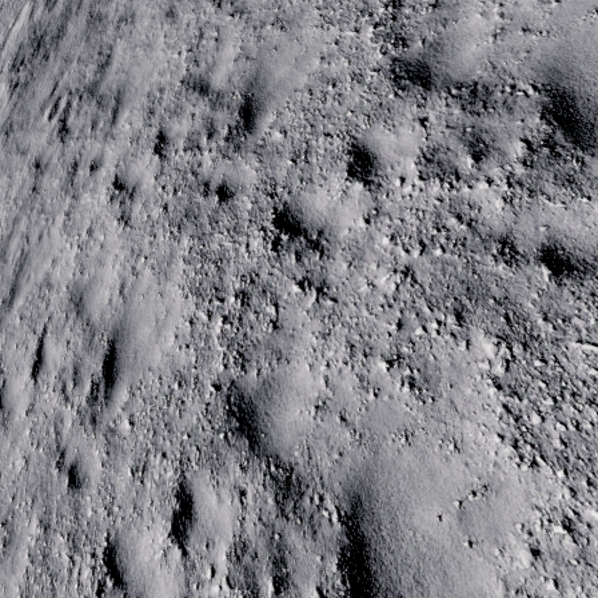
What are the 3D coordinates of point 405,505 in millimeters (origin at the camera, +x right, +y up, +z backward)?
(798, -1559, -3188)

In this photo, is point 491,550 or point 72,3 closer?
point 491,550

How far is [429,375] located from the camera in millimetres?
3451

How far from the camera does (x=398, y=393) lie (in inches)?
139

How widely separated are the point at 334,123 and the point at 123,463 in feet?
15.5

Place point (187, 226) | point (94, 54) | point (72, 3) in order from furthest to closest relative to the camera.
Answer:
point (72, 3)
point (94, 54)
point (187, 226)

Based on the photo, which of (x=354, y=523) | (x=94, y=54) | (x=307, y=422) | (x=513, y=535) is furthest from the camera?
(x=94, y=54)

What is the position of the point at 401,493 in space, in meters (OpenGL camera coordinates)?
(0.78, -1.49, -3.23)

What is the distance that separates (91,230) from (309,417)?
5.64 metres

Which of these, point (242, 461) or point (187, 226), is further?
point (187, 226)

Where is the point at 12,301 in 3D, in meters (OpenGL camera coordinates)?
(-5.47, -0.05, -8.15)

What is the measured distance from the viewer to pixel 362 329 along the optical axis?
3931 mm

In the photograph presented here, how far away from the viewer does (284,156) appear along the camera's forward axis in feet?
17.8

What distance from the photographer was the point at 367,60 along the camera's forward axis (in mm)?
5263

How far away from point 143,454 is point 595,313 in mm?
4577

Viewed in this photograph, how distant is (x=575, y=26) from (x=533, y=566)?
177 inches

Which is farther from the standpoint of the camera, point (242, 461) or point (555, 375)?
point (242, 461)

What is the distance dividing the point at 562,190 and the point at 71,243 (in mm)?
7526

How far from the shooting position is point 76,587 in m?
4.61

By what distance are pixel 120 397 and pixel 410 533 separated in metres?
3.87

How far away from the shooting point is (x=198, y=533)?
160 inches

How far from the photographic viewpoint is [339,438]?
3.66m

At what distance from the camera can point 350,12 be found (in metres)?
5.81
